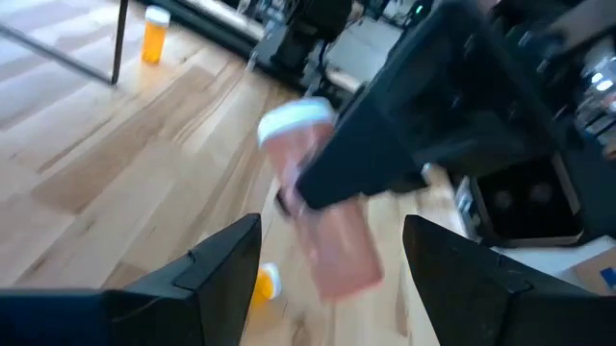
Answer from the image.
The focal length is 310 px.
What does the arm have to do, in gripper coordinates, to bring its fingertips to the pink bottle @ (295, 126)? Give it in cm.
1.5 centimetres left, 3.4 centimetres up, 1.2 centimetres forward
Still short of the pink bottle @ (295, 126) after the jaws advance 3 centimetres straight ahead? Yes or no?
No
